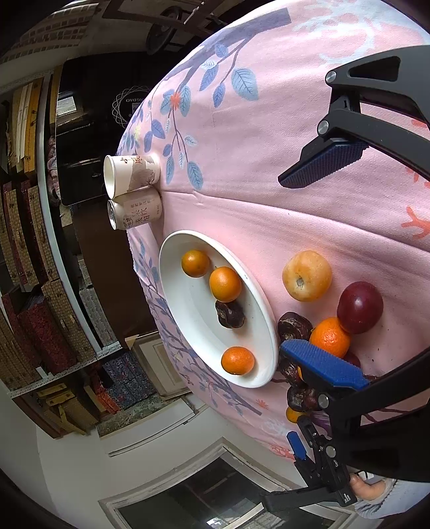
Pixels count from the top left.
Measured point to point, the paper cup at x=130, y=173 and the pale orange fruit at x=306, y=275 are 27.7cm apart.
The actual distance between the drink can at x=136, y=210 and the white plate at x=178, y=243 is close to 10.1cm.
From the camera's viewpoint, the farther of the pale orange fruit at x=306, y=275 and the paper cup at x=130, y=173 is the paper cup.
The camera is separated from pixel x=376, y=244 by 12.1cm.
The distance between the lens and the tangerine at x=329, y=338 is 14.1cm.
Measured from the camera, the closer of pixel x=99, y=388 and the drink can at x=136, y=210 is the drink can at x=136, y=210.
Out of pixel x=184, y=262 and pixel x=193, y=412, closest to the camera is pixel x=184, y=262.
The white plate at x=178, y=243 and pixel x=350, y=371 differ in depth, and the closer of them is pixel x=350, y=371.
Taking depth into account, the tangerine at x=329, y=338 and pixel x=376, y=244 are 8.2cm apart.
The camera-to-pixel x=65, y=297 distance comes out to 86.3cm.
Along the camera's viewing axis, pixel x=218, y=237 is 25.5cm out.
